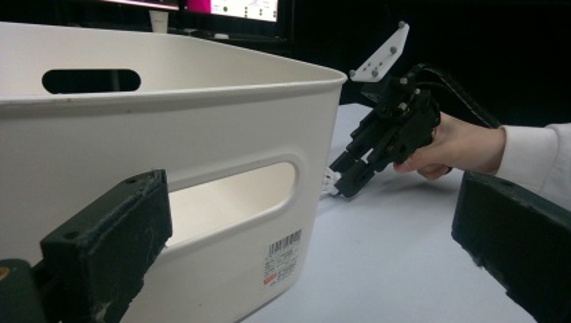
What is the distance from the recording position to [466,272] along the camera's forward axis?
246 millimetres

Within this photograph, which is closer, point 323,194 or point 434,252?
point 434,252

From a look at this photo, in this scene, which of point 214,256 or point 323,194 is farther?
point 323,194

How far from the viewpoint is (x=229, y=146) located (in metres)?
0.12

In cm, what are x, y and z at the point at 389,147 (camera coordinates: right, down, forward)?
(10.5, -1.5, 29.5)

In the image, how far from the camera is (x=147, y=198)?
7.4 cm

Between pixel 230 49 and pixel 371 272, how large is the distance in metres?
0.22

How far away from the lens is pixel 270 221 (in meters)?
0.16

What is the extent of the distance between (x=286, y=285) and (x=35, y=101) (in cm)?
18.0

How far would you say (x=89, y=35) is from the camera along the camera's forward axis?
278mm

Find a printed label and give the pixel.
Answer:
(283, 257)

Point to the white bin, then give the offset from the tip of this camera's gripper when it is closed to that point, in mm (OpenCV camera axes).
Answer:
[222, 135], offset (-35, -18, 4)

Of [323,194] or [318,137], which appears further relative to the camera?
[323,194]

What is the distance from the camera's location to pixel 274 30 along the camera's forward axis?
1415 mm

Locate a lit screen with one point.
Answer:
(244, 10)

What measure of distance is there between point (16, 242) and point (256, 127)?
0.289 ft

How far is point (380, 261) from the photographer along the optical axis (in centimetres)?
24.9

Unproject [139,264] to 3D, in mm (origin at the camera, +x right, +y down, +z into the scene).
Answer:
(-36, 25, 72)

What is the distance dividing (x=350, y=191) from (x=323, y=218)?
1.69 inches

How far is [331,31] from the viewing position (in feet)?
4.58
